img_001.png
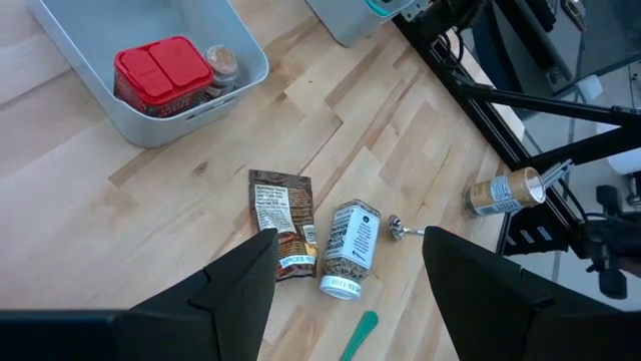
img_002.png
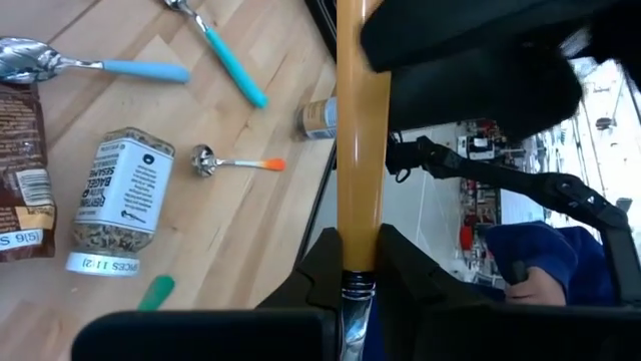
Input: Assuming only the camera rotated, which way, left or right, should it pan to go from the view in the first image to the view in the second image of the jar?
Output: right
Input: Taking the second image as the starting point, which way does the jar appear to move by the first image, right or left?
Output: right
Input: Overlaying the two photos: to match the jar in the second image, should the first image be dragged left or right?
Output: left
